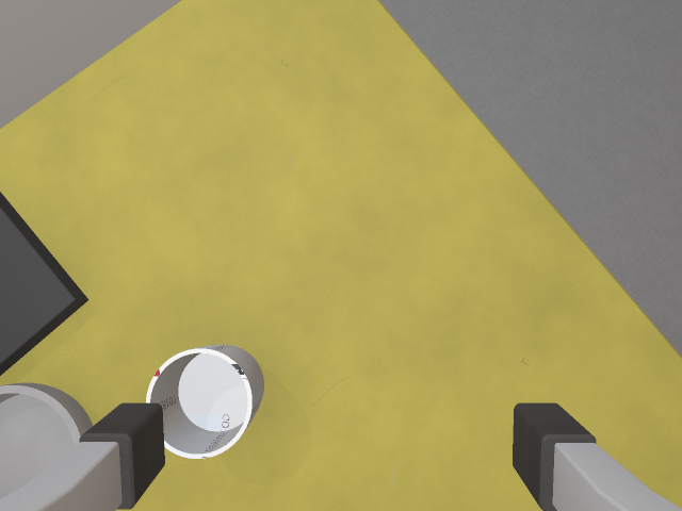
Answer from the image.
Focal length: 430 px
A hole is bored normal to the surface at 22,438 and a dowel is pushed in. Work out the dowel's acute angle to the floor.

90°

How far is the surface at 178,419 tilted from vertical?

3°

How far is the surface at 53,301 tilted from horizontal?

0°

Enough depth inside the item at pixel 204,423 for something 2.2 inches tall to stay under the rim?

no

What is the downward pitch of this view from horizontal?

84°

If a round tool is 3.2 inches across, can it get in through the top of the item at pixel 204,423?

no

